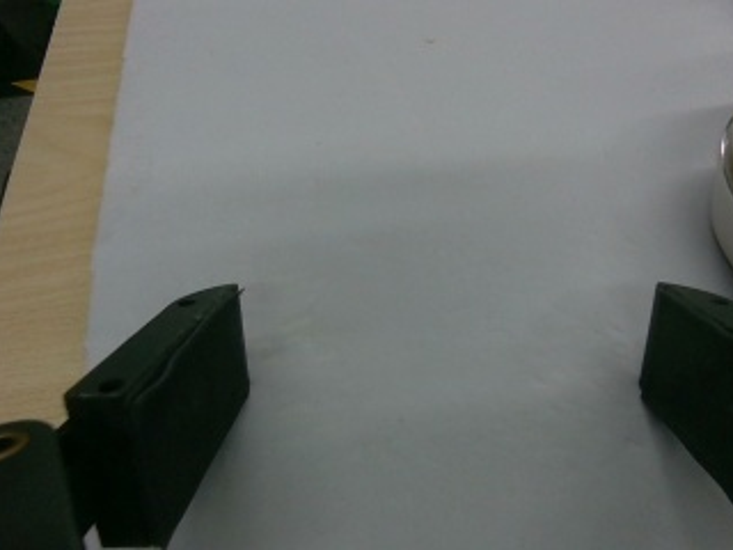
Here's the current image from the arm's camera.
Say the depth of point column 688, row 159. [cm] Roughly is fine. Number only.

12

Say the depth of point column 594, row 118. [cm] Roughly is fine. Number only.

13

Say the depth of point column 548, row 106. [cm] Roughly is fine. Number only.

14

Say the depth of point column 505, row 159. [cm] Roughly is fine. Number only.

13

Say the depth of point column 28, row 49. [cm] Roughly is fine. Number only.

116

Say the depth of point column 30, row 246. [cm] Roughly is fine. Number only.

15

